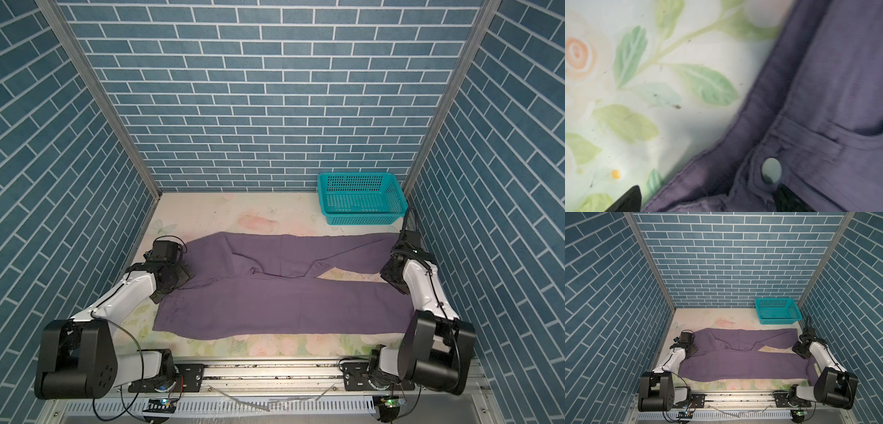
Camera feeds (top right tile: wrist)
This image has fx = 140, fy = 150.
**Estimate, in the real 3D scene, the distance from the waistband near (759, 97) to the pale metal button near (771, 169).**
0.053m

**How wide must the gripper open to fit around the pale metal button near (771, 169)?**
0.015m

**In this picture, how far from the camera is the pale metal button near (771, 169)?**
0.103m

